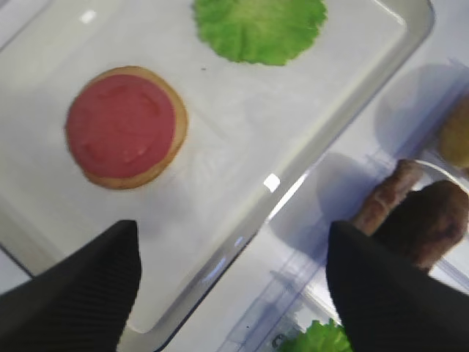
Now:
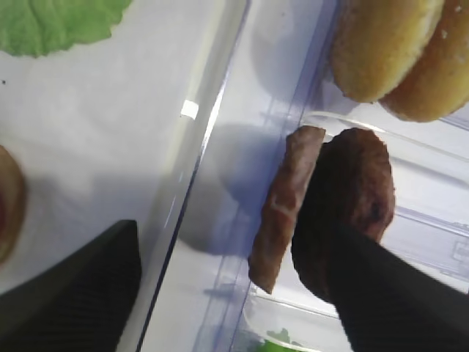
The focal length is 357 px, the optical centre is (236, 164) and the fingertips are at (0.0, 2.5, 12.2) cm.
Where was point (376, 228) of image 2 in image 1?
[445, 242]
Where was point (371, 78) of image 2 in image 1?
out of view
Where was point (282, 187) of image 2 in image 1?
[386, 187]
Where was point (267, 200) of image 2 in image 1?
[368, 196]
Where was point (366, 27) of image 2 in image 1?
out of view
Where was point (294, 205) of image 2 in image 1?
[392, 202]
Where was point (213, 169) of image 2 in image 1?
[314, 181]
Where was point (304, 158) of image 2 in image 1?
[410, 174]
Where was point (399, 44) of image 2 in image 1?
out of view
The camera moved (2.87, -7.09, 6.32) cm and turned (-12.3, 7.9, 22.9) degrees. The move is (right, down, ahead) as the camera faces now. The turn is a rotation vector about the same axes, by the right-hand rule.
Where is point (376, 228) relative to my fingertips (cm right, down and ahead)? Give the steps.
In image 1: (445, 242)
Lens distortion: small
With the camera's turn undone = (445, 242) rotated by (12.3, -7.9, -22.9) degrees = (383, 92)
Disparity in y = 92 - 228 = -136 px
Pixels from centre = 92 - 164 = -72 px
Depth = (focal length * move down - pixels from centre * move ahead) / disparity = (357 * (-7.09) - (-72) * 6.32) / (-136) = (-2531.13 - (-455.04)) / (-136) = -2076.09 / (-136) = 15.3 cm
Right of the camera = (x - centre x) * depth / focal length = (376 - 236) * 15.3 / 357 = 6.0 cm
Down from the camera = (y - centre y) * depth / focal length = (228 - 164) * 15.3 / 357 = 2.7 cm
From the fingertips = (right, down, depth) - fingertips = (6.0, 2.7, 15.3) - (0.0, 2.5, 12.2) = (6.0, 0.2, 3.1) cm
Is that point where the fingertips would close? no
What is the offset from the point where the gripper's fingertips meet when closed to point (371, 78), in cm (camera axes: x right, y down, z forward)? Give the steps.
In image 1: out of view, so can't triangulate
Depth ~ 17.5 cm
Right of the camera = (x - centre x) * depth / focal length = (371 - 236) * 17.5 / 357 = 6.6 cm
Down from the camera = (y - centre y) * depth / focal length = (78 - 164) * 17.5 / 357 = -4.2 cm
From the fingertips = (right, down, depth) - fingertips = (6.6, -4.2, 17.5) - (0.0, 2.5, 12.2) = (6.6, -6.7, 5.3) cm
Is that point where the fingertips would close? no
